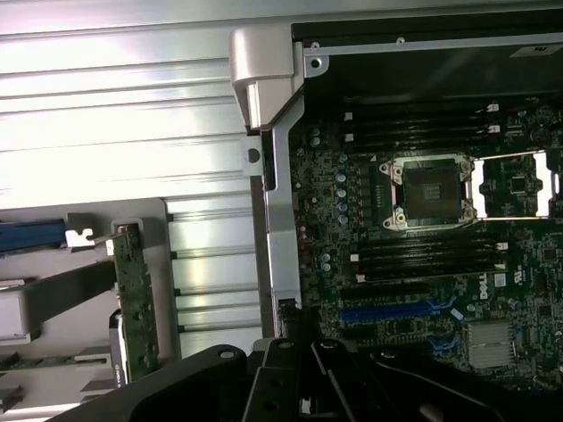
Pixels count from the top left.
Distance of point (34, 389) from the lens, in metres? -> 0.362 metres.
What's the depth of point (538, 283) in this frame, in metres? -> 0.359 metres.
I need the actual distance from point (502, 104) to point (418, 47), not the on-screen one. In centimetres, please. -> 20.2 centimetres.
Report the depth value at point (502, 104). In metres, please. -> 0.349 metres.
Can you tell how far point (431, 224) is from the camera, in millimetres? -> 354 millimetres.
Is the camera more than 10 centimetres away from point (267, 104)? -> Yes.
